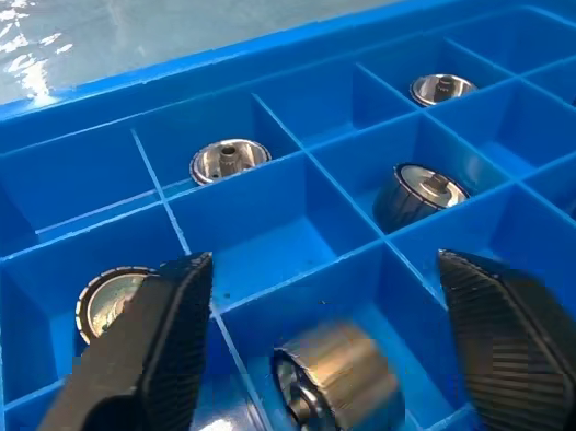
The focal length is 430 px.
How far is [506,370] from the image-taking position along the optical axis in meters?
0.074

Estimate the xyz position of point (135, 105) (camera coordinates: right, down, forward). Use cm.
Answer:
(-6.3, -4.6, 17.8)

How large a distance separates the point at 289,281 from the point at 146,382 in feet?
0.252

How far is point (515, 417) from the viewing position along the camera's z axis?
0.235 feet

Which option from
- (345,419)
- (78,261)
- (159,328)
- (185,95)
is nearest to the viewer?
(159,328)

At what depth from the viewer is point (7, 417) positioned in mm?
102

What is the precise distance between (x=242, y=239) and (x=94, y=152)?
7.2cm

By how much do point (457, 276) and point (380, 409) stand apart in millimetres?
48

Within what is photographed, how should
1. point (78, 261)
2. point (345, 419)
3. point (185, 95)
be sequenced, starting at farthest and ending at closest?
point (185, 95)
point (78, 261)
point (345, 419)

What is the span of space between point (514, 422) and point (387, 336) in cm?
8.4

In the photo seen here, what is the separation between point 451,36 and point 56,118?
20.4 cm

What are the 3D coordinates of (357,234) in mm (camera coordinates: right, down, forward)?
(25, 7, 159)

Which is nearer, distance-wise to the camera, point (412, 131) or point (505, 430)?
point (505, 430)

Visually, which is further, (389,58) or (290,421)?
(389,58)

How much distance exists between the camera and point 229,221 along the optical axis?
177 mm

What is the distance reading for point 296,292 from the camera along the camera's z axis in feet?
0.451

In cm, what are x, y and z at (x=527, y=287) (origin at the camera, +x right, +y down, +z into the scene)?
(4.3, 1.3, 7.8)

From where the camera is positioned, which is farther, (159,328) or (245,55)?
(245,55)

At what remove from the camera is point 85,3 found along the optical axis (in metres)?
0.399

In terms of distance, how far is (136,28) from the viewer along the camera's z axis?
35.8cm

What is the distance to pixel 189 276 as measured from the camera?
3.30 inches

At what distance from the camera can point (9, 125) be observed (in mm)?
156

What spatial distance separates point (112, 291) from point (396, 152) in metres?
0.132
